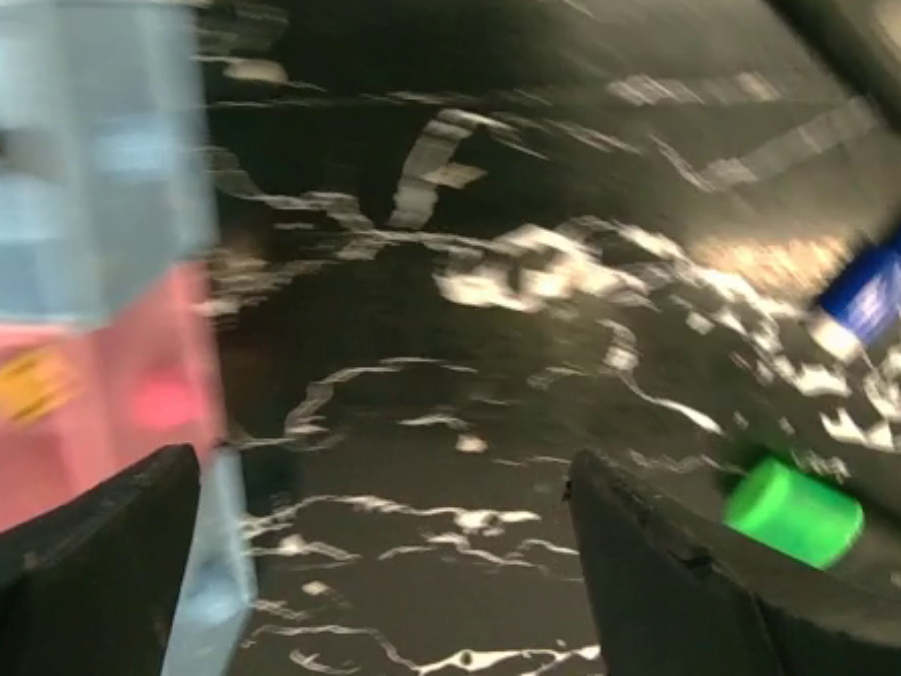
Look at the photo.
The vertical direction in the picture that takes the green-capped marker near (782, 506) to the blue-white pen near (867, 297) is up.
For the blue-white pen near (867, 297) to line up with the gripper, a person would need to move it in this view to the left.
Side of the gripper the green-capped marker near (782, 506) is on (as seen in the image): right
